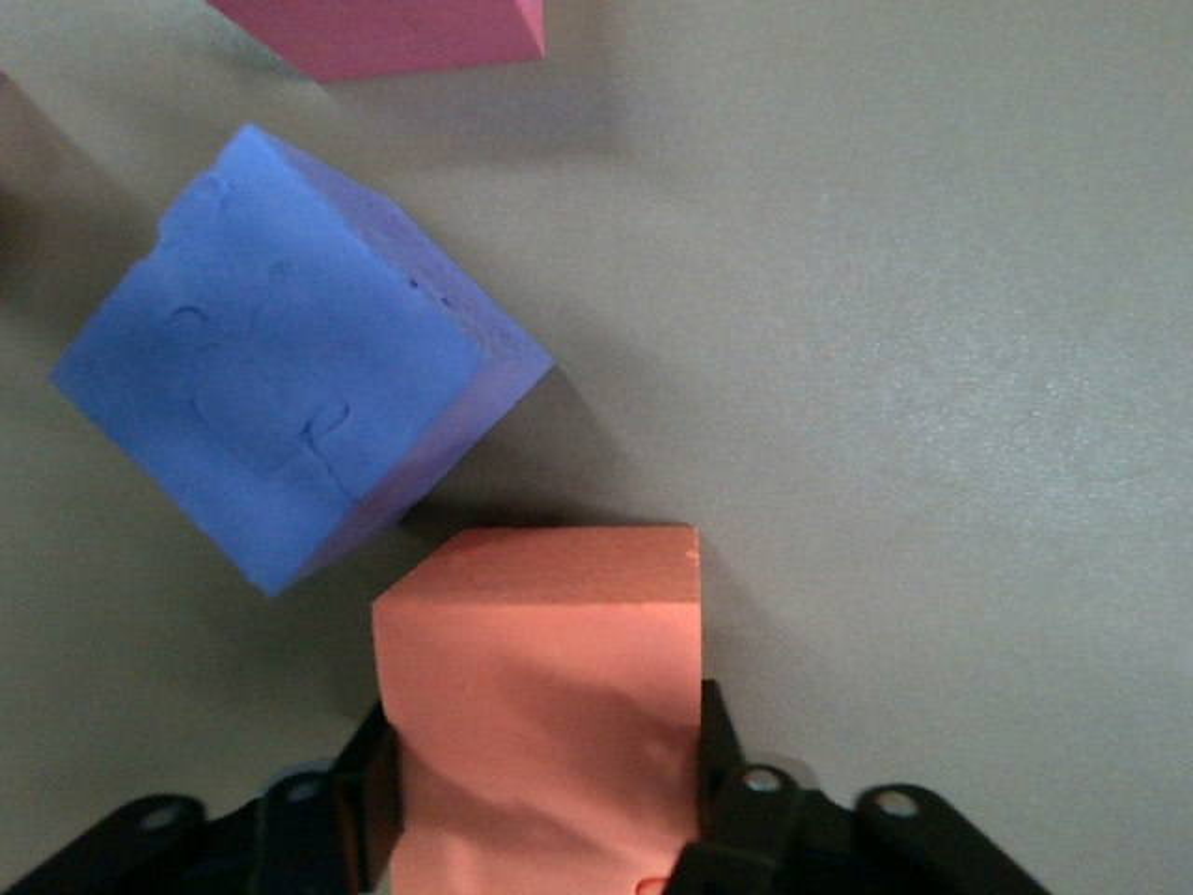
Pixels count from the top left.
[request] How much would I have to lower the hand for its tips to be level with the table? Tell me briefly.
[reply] I'd estimate 0.024 m.
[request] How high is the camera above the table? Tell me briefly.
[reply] The camera is at 0.178 m.
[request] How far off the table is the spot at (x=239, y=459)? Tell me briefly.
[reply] It's 0.060 m up.
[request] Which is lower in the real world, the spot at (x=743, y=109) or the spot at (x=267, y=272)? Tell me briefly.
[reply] It's the spot at (x=743, y=109).
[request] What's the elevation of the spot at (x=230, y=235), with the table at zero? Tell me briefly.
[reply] It's 0.062 m up.
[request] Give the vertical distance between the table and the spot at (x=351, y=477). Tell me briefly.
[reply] It's 0.060 m up.
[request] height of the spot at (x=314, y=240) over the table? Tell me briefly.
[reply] It's 0.061 m up.
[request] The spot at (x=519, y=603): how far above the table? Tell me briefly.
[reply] Its height is 0.059 m.
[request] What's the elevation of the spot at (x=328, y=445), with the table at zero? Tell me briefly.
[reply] It's 0.060 m up.
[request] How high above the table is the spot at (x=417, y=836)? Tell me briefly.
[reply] It's 0.060 m up.
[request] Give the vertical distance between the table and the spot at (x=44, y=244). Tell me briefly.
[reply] It's 0.000 m up.
